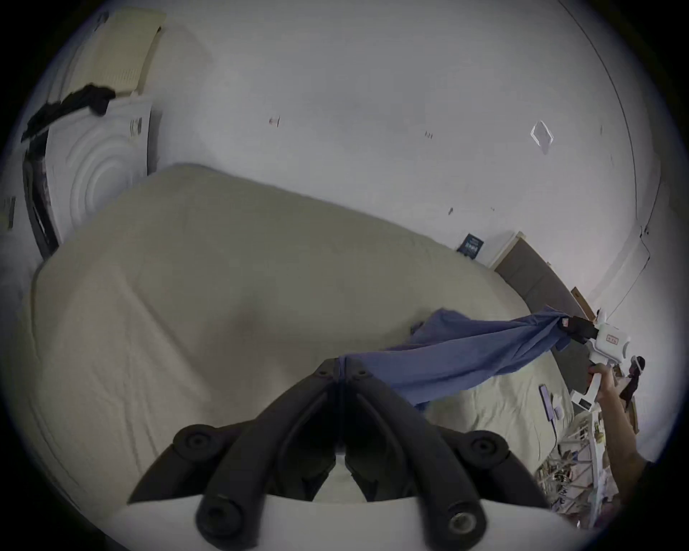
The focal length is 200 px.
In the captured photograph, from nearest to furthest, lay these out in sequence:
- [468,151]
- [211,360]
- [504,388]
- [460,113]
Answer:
1. [211,360]
2. [504,388]
3. [460,113]
4. [468,151]

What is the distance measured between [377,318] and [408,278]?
0.230 meters

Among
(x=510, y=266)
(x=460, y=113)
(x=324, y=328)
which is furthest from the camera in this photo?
(x=510, y=266)

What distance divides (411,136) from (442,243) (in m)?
0.645

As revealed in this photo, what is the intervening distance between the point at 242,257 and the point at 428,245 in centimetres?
80.7

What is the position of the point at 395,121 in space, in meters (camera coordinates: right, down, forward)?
(0.213, -0.659, 0.685)

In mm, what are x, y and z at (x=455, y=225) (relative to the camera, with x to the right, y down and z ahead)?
(643, -295, 1051)

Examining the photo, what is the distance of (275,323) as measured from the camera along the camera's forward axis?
323mm

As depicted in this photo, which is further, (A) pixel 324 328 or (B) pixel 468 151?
(B) pixel 468 151

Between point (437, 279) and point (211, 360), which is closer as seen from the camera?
point (211, 360)

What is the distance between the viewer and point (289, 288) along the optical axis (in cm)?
39.1

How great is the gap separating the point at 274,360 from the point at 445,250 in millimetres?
971

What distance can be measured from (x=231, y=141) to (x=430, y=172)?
3.050 ft

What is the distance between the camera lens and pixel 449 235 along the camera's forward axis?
109.1cm

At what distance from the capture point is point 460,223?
3.419 feet

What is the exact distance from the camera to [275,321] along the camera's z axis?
32.5 cm

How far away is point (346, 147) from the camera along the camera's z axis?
2.481 ft

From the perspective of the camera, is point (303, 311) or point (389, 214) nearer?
point (303, 311)

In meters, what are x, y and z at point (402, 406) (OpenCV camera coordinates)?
(0.022, 0.049, 0.065)

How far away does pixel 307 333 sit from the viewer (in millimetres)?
335

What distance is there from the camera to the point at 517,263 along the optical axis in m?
1.009

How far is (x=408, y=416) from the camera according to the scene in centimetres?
5.9

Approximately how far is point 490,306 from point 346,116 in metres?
0.997
